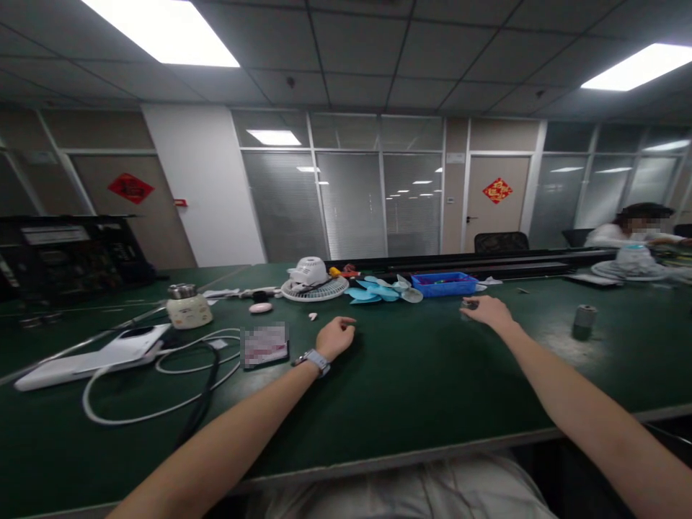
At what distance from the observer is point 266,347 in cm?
45.0

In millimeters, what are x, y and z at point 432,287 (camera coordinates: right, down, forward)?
(276, 122, 680)

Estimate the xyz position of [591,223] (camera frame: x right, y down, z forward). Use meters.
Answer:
(4.536, -0.903, 3.418)

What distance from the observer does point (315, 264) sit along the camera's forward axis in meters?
0.746

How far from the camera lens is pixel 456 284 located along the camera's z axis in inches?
26.27

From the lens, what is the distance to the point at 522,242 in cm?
154.3

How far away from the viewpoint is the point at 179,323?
0.616 metres

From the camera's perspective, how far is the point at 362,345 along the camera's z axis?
448 mm

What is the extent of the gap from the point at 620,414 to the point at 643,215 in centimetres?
239.6

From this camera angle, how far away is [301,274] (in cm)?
71.8

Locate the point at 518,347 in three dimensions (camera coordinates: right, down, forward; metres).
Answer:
(0.269, 0.186, 0.306)

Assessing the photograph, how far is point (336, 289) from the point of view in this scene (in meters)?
0.751

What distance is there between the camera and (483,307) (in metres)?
0.415

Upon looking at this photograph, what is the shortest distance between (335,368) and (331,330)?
8.5 centimetres
